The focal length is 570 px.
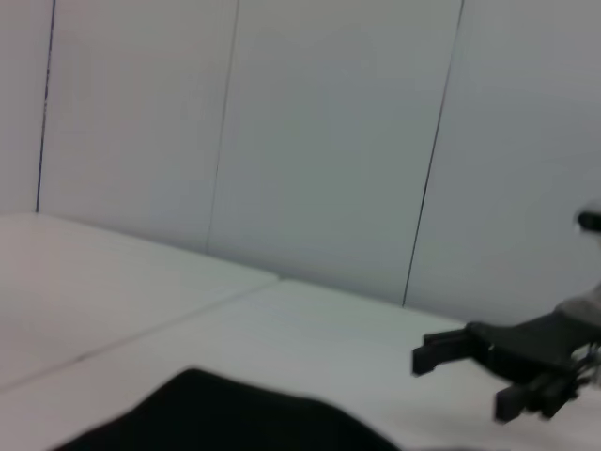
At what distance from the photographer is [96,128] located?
39.65 inches

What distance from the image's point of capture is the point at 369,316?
2.547 ft

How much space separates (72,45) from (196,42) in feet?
0.798

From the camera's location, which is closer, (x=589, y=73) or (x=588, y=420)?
(x=588, y=420)

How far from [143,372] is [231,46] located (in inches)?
22.06

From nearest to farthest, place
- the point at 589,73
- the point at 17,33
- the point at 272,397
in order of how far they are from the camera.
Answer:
1. the point at 272,397
2. the point at 589,73
3. the point at 17,33

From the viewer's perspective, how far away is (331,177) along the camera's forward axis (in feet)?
2.858

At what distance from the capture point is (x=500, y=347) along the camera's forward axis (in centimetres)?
43.7

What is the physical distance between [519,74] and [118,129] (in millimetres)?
643

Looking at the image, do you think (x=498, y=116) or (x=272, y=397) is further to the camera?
(x=498, y=116)

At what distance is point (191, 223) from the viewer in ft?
3.188

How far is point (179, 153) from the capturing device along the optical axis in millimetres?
958

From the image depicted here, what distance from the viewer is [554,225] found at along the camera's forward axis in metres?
0.773

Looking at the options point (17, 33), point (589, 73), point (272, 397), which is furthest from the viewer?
point (17, 33)

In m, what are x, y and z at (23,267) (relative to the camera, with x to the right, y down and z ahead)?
(-0.359, 0.052, 0.765)

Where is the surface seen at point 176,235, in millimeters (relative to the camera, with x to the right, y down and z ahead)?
(-203, 12, 986)

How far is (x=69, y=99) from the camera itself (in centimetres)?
101.7

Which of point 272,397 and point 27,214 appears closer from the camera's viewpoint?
point 272,397

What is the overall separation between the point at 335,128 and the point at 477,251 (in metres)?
0.272

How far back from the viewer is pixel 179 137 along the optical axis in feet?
3.127

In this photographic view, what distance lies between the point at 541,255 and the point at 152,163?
627 mm

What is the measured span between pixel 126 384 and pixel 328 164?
19.02 inches

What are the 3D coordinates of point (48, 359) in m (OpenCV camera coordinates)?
(-0.220, 0.118, 0.518)
